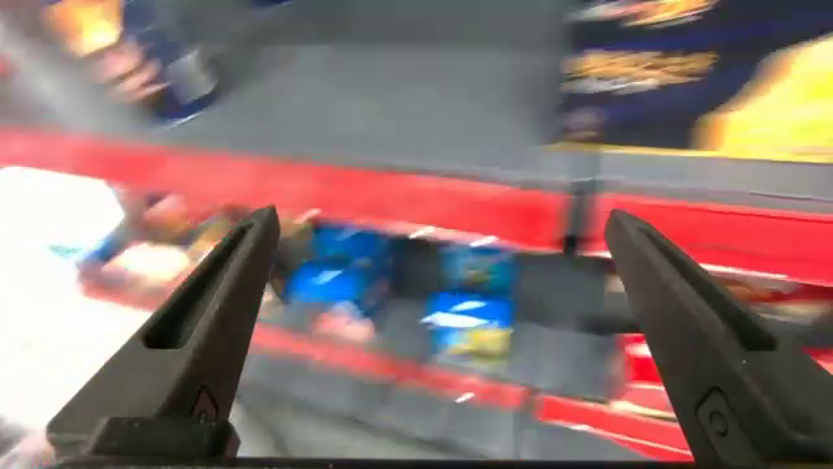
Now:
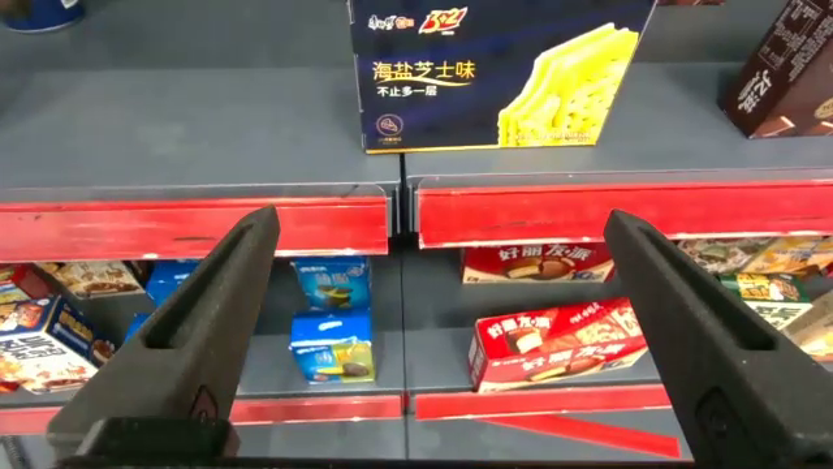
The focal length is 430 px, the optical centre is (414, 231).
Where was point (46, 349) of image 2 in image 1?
hidden
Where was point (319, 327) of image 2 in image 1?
[462, 305]
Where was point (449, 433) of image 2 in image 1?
[568, 439]
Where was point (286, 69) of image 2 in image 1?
[480, 50]
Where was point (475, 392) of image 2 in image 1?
[606, 407]
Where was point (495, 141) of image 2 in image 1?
[710, 147]
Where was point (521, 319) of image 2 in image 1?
hidden
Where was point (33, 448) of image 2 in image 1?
hidden
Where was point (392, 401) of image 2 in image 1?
[517, 392]
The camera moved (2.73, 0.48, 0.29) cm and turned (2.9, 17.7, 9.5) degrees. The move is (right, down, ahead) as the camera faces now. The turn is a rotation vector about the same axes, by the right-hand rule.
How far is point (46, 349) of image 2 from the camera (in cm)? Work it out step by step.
Same point in image 1: hidden, so can't triangulate
Estimated depth ≈ 50.2 cm
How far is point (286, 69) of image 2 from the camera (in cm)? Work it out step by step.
Same point in image 1: (480, 50)
Lens distortion: small
Without the rotation = (480, 50) rotated by (-2.9, -17.7, -9.5) degrees = (318, 76)
Disparity in x = 318 - 286 = 32 px
Pixels from centre = 318 - 414 = -96 px
Depth = (focal length × move right - pixels from centre × move ahead) / disparity = (430 × 2.73 - (-96) × 0.29) / 32 = (1173.9 - (-27.84)) / 32 = 1201.74 / 32 = 37.6 cm
